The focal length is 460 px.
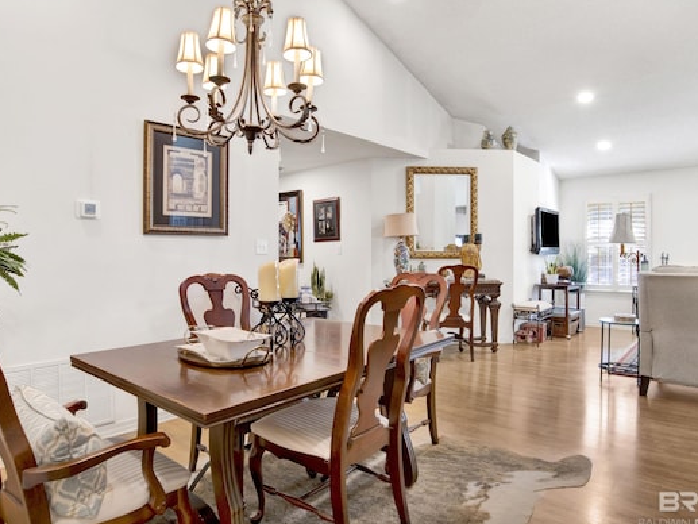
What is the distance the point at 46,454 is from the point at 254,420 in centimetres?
86

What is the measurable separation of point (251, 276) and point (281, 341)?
5.48ft

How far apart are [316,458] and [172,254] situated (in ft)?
6.40

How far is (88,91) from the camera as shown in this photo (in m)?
2.59

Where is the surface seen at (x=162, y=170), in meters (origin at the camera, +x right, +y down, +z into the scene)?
(-1.22, -0.60, 2.93)

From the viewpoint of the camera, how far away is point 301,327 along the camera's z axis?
83.5 inches

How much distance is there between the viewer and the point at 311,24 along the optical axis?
4.02 m

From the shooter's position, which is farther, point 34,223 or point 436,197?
point 436,197

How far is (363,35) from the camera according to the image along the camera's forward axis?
4.64 meters

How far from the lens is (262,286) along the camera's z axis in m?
1.74

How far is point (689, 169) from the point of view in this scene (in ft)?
23.6

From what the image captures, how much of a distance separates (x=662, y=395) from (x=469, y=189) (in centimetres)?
296

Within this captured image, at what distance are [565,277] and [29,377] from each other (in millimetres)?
6612

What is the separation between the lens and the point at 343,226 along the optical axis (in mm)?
5767

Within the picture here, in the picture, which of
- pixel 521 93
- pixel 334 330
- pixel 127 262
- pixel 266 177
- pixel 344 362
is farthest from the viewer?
pixel 521 93

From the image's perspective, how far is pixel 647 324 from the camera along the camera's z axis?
3.63m

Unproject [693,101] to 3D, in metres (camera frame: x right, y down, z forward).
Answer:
(3.68, -1.72, 5.22)

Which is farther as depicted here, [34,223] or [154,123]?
[154,123]

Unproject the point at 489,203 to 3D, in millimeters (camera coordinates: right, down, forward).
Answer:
(1717, -724, 5809)

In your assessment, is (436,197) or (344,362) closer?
(344,362)

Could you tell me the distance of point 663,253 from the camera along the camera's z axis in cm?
730

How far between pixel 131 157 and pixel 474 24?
3417 mm

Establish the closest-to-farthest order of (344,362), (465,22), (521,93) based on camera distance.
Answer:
(344,362) → (465,22) → (521,93)
